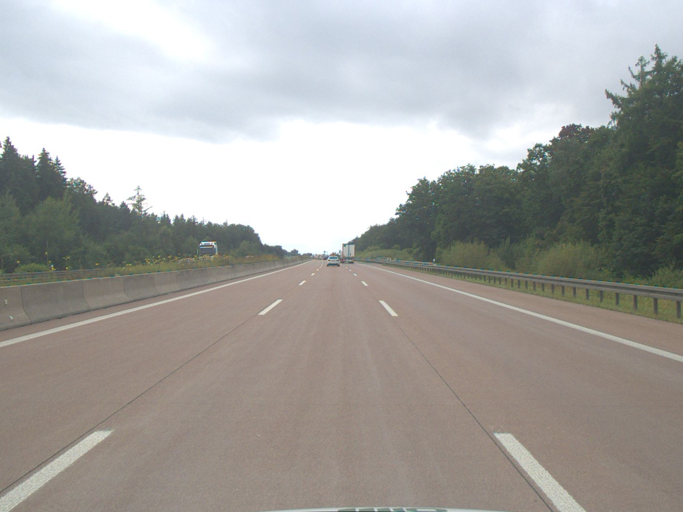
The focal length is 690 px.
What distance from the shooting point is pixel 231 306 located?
2019cm

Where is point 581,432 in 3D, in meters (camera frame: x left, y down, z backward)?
(-2.13, 1.49, -6.08)

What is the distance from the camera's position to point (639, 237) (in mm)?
62038

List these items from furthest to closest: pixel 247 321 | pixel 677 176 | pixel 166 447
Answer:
pixel 677 176 → pixel 247 321 → pixel 166 447

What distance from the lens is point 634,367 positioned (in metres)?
9.68

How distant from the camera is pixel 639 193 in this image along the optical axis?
208 ft

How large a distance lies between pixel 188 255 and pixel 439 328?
21973 millimetres

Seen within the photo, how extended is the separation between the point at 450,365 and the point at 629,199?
5899 cm

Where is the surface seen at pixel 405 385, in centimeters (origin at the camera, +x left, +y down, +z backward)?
(-76, 147, -821)

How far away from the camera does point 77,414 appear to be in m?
6.69

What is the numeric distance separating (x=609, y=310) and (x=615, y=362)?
10.3 metres

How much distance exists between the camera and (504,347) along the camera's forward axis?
11723mm

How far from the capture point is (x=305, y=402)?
7299mm

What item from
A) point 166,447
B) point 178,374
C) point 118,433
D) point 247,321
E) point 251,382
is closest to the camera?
point 166,447

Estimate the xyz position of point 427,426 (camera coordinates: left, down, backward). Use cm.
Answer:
(-79, 148, -628)

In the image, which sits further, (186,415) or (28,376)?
(28,376)

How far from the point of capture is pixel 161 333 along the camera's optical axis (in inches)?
531

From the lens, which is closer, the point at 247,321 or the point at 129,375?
the point at 129,375

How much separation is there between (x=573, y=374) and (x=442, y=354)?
2324 mm

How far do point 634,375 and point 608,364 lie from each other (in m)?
0.84

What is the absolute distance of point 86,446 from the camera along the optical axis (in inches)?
220

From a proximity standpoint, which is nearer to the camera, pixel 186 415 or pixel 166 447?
pixel 166 447

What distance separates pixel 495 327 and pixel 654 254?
51424 millimetres
